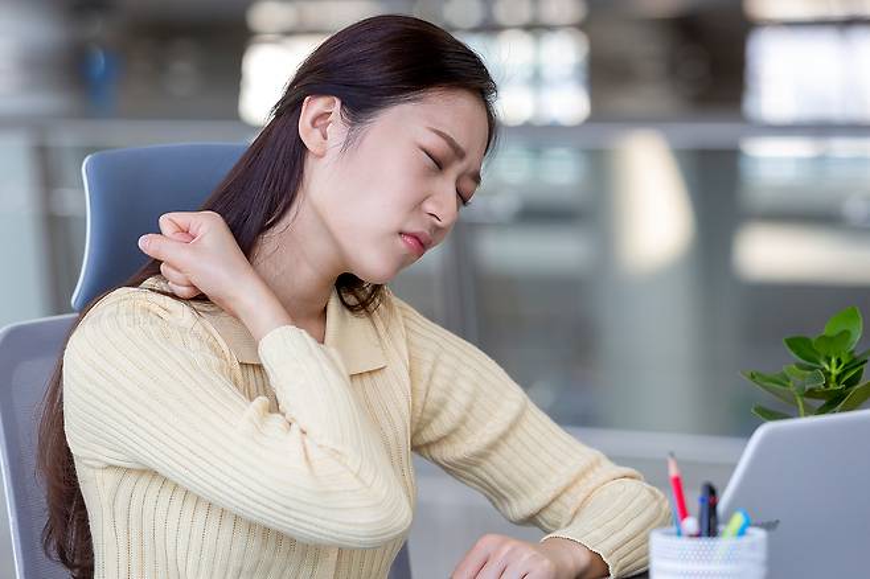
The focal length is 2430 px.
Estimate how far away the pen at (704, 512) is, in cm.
196.1
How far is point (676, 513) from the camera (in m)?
1.969
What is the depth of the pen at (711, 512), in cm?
196.2
